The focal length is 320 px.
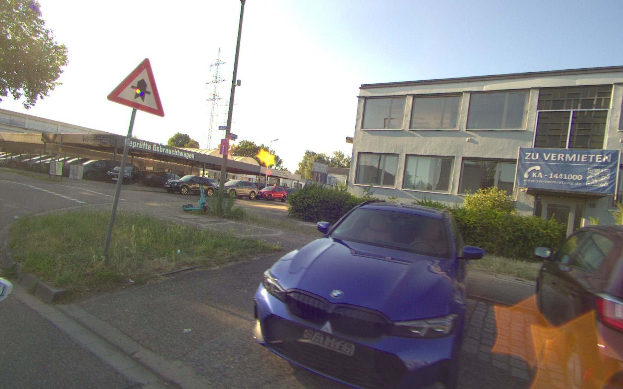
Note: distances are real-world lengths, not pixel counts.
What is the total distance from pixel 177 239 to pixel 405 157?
13.6 metres

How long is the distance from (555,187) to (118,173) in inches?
1145

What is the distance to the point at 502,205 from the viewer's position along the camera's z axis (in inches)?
529

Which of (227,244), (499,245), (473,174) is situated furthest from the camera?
(473,174)

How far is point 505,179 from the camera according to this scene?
60.3 feet

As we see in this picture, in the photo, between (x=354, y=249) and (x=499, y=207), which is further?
(x=499, y=207)

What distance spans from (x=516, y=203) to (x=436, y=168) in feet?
12.8

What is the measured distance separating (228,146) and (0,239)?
7.44 metres

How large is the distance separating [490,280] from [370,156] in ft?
42.4

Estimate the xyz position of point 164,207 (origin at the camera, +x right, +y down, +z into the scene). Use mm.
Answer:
(-6660, 208, 14418)

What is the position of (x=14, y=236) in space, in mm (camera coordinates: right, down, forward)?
(-5086, 550, 5460)

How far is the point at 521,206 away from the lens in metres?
14.6

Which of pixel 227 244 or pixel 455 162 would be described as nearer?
pixel 227 244

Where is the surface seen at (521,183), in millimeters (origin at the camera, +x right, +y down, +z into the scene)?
(9383, -837, 14419)

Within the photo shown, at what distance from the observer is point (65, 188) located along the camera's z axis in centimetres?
1822

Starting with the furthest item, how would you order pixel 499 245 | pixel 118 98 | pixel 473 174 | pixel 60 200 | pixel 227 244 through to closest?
1. pixel 473 174
2. pixel 60 200
3. pixel 499 245
4. pixel 227 244
5. pixel 118 98

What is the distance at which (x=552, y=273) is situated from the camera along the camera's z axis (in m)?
3.66

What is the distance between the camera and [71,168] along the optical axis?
25.7 m

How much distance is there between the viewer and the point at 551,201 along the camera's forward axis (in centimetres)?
1405

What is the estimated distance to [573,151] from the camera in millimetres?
13639

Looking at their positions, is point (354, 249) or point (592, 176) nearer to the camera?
point (354, 249)

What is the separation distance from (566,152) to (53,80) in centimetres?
4022

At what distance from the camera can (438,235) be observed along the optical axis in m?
4.44
